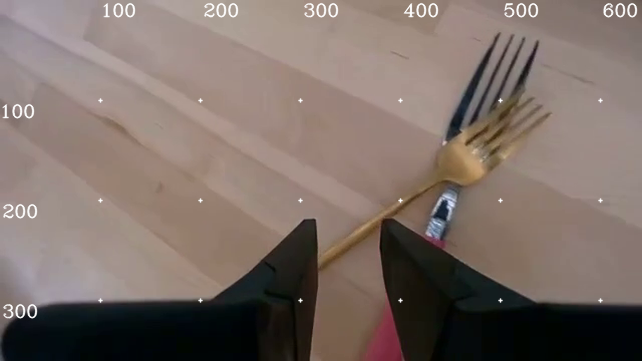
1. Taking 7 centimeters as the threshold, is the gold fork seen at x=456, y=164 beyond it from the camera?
yes
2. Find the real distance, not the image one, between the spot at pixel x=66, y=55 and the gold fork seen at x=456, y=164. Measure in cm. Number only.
30.8
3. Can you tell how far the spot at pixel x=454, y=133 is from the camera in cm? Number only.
17.3
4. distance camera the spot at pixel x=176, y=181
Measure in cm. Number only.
22.6
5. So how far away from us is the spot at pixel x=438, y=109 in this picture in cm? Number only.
17.7
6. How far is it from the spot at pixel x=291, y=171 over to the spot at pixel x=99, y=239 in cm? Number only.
16.2
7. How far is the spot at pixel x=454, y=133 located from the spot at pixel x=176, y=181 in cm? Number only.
18.1
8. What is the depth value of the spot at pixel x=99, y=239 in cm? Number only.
24.4
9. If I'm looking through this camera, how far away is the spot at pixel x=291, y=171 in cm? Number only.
20.1
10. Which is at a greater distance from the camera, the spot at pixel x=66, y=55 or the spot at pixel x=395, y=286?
spot at pixel x=66, y=55
